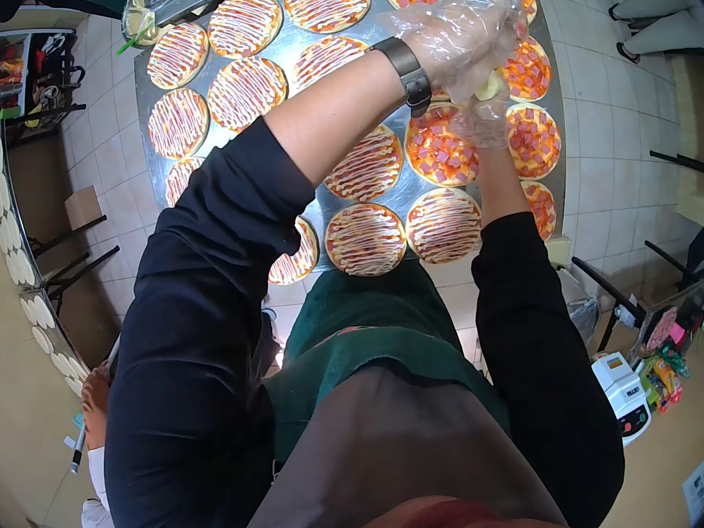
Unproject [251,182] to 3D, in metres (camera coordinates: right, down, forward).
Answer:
(-0.065, -0.052, 0.170)

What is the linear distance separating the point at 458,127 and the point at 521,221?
161 millimetres

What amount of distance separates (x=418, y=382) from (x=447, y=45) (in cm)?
24.3

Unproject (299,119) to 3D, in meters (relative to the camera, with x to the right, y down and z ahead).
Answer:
(-0.033, -0.092, 0.163)

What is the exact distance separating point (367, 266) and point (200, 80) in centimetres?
51.3

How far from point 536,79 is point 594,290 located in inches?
60.91

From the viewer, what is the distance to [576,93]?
86.6 centimetres

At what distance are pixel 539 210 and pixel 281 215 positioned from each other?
52.4 centimetres

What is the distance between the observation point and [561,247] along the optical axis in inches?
47.16

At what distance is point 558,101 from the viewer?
1.274ft

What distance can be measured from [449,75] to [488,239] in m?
0.245

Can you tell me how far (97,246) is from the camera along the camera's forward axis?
4.723 feet

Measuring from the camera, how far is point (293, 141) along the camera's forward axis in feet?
0.547

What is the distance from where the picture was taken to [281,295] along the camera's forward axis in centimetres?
146.8

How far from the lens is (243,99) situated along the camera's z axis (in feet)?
1.394

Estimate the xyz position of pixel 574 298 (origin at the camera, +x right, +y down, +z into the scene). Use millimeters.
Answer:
(944, 150, 935)

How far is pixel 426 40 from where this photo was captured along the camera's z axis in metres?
0.138

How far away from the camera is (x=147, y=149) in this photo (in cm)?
47.6
